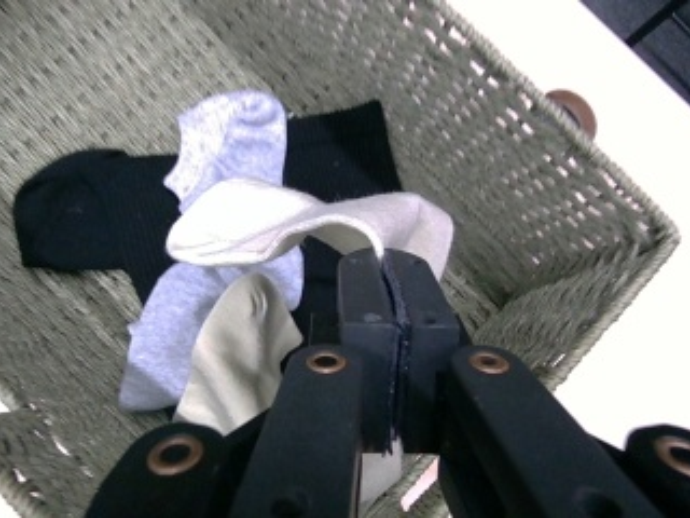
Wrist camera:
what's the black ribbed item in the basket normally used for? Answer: wearing on a foot
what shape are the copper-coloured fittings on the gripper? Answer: round, like rings
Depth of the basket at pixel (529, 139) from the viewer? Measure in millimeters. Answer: About 229 mm from the camera.
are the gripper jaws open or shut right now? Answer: shut, or nearly so
